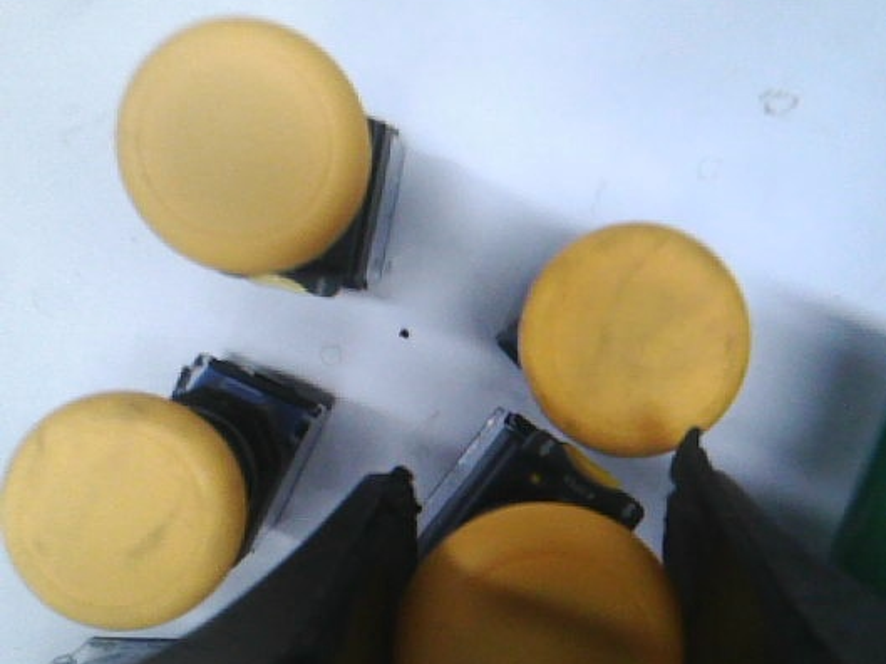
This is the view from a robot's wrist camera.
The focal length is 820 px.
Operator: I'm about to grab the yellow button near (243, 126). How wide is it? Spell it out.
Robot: four centimetres
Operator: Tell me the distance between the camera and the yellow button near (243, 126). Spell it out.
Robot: thirteen centimetres
